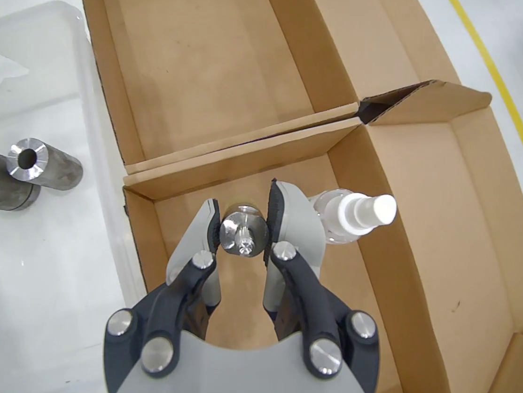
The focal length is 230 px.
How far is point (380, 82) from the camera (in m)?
0.231
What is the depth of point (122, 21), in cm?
25.6
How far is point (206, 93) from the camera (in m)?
0.256
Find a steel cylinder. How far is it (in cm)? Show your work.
Pixel: (32, 160)
Opposite edges: (40, 185), (50, 144)
Span in the image = √((50 − 40)² + (185 − 144)²) = 42 px
Real span ≈ 3.7 cm
Distance from the camera = focal length × real span / span in the image = 230 × 3.7 / 42 = 20.3 cm
